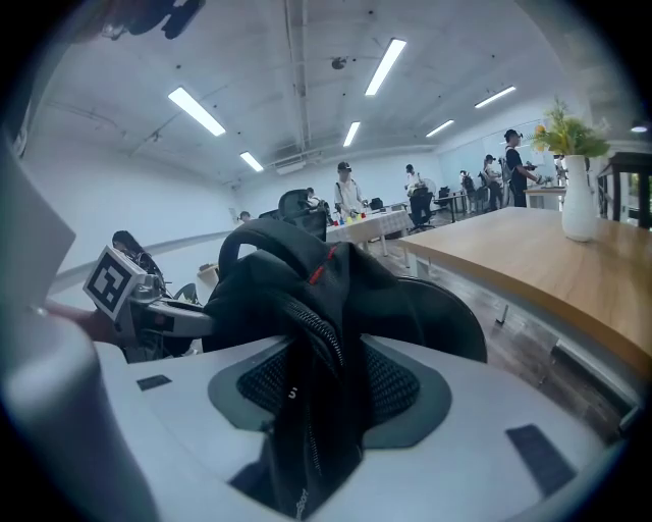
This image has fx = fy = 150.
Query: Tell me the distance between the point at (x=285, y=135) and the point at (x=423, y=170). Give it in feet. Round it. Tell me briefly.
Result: Close to 16 feet.
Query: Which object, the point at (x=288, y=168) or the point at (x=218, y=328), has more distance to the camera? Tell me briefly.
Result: The point at (x=288, y=168), I'd say.
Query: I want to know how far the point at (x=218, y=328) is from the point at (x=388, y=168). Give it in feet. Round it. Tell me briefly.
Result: Looks like 21 feet.
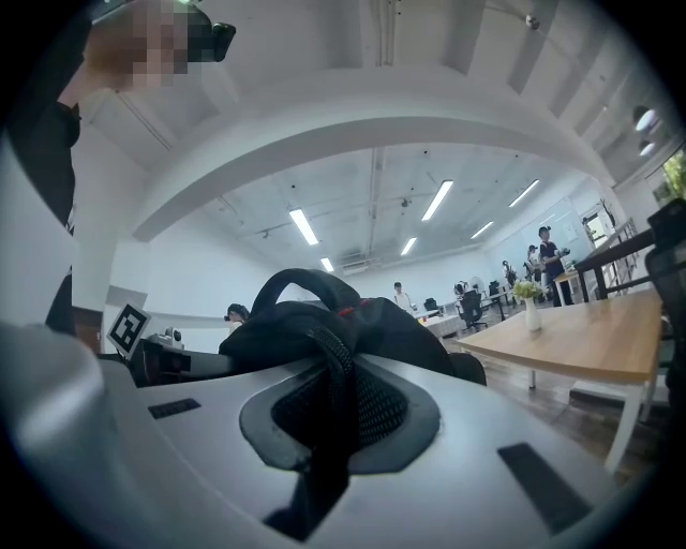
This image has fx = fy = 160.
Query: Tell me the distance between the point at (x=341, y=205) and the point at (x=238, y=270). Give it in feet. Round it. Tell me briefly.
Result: Close to 8 feet.
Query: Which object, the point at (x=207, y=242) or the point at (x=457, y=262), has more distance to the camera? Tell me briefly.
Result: The point at (x=457, y=262), I'd say.
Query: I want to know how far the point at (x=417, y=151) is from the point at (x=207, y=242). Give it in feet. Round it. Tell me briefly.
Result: Looks like 13 feet.
